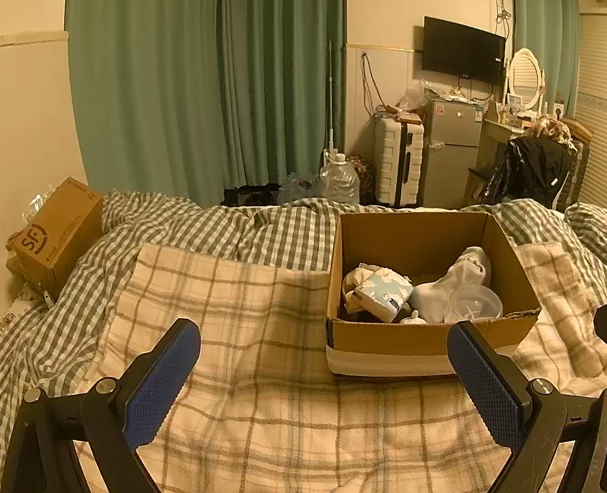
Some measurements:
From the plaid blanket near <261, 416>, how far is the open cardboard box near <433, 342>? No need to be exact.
Approximately 183 mm.
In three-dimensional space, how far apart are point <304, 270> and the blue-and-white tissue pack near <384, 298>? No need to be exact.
That's roughly 170 mm.
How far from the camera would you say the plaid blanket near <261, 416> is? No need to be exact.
It's 271 mm away.
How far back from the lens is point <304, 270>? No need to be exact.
Around 455 mm.
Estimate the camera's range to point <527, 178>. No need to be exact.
I'd estimate 1115 mm.
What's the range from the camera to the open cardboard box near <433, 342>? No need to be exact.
Looks like 246 mm.
